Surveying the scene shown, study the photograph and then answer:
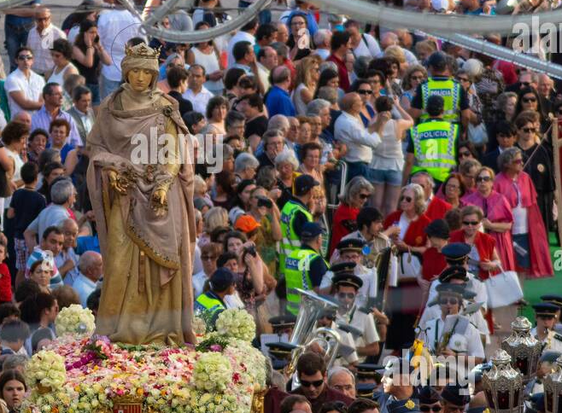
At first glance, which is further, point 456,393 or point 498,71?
point 498,71

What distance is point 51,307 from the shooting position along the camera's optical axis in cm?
1906

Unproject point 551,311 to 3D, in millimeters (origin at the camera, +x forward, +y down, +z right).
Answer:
(19551, 765, 1977)

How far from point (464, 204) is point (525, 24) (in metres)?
11.7

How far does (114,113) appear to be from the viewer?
653 inches

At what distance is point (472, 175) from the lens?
23.0 metres

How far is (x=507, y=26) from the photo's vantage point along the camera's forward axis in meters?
10.6

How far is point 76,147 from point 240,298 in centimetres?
306

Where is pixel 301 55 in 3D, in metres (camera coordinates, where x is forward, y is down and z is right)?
(26.38, -1.50, 0.21)

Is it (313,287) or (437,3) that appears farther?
(437,3)

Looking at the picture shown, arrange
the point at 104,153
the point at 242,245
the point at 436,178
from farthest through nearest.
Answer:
1. the point at 436,178
2. the point at 242,245
3. the point at 104,153

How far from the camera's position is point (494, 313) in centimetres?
2132

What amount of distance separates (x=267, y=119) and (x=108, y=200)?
23.7 ft

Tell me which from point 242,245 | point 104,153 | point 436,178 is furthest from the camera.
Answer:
point 436,178

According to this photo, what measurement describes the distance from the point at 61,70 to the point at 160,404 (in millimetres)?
8620

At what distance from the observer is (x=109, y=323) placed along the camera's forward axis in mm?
16881

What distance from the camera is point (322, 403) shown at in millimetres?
17485

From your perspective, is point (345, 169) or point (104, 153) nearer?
point (104, 153)

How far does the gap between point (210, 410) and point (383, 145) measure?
811 centimetres

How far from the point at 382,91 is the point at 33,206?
482cm

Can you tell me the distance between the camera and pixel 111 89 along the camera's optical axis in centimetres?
2490

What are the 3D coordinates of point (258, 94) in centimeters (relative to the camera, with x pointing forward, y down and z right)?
(2430, -103, -21)

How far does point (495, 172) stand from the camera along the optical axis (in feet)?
77.4
